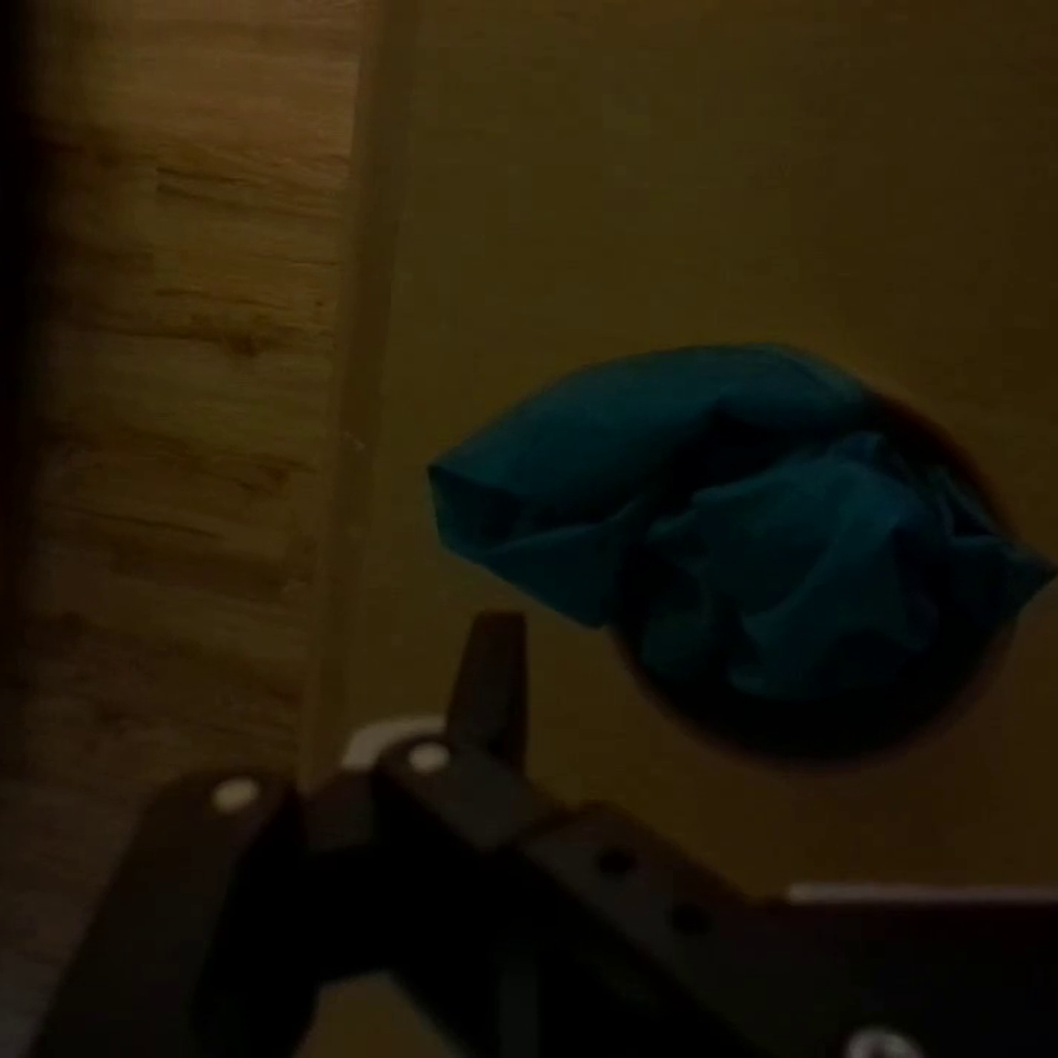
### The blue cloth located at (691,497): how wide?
Around 0.118 m across.

